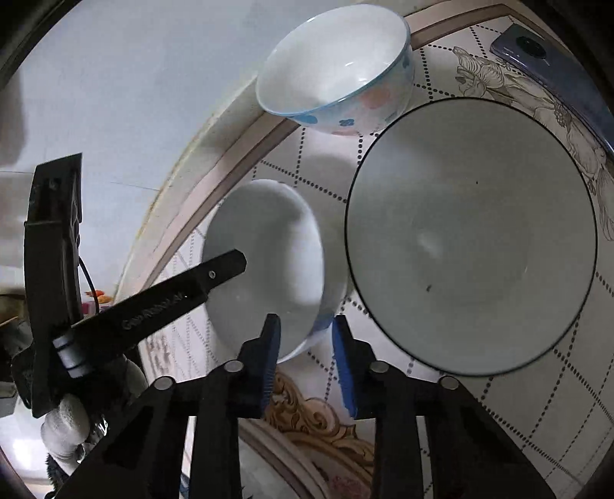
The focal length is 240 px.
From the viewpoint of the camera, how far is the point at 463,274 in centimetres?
11.3

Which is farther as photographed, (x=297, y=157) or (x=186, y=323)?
(x=186, y=323)

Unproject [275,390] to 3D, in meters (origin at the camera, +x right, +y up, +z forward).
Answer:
(-0.028, -0.116, 0.189)

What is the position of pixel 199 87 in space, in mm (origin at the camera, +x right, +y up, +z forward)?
(-98, 158, 158)

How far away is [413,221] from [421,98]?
93mm

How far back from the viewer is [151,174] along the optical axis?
0.753 feet

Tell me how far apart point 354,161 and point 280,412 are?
21.8 centimetres

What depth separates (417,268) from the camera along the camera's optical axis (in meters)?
0.128

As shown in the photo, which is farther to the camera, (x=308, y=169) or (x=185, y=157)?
(x=185, y=157)

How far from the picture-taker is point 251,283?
183mm

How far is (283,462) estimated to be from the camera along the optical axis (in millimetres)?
143

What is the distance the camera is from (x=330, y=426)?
15.5 cm

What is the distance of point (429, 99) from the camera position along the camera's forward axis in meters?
0.121

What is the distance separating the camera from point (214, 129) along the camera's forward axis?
202mm

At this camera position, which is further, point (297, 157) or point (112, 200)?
point (112, 200)

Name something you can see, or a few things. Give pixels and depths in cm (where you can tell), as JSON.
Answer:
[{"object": "black-rimmed bowl", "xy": [472, 234], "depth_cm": 11.0}, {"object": "phone", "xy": [553, 65]}, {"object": "blue-dotted bowl", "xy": [338, 69], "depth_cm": 15.1}]

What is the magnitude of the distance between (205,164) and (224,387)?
247mm

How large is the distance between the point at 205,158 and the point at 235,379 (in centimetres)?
24.0
